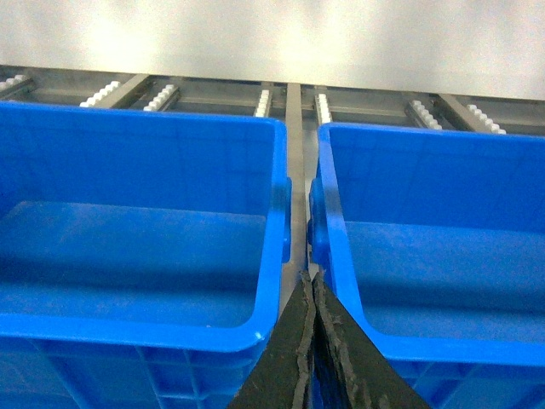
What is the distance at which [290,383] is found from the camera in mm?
63

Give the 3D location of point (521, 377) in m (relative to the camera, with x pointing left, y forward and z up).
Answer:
(-0.152, 0.213, -0.103)

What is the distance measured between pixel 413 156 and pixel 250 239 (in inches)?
10.17

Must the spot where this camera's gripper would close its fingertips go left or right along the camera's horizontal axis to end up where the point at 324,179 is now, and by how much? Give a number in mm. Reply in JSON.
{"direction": "right", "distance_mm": 39}

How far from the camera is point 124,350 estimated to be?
0.198m

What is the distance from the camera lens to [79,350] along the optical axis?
0.200 metres

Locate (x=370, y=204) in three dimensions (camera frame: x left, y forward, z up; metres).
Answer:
(-0.140, 0.524, 0.012)

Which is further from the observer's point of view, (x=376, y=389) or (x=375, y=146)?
(x=375, y=146)

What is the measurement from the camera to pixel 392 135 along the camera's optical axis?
1.473 feet

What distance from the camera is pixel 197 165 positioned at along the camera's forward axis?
0.483m

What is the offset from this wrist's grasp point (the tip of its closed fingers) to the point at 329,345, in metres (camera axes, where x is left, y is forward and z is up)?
(-0.002, -0.024, -0.007)

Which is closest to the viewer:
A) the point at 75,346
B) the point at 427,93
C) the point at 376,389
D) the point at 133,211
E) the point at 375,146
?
the point at 376,389

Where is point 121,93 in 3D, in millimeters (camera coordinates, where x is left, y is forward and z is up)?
(432, 933, 329)

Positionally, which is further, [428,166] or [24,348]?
[428,166]

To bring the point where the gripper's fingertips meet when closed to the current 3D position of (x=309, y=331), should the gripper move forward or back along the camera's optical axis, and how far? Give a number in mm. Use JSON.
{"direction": "back", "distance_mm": 22}

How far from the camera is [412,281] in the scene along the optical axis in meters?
0.468

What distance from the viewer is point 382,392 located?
0.062m

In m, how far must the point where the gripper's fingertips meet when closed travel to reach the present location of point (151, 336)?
0.128

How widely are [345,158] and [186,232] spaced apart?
25.4 cm

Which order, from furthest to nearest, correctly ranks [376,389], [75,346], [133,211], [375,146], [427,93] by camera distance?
[427,93], [133,211], [375,146], [75,346], [376,389]

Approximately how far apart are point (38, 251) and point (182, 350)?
1.312 feet

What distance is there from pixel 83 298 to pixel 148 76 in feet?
2.741

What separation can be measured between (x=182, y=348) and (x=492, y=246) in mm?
509

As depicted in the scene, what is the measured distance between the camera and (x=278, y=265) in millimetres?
246

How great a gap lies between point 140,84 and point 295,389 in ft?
3.647

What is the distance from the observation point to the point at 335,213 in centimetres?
30.8

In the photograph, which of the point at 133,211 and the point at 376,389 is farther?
the point at 133,211
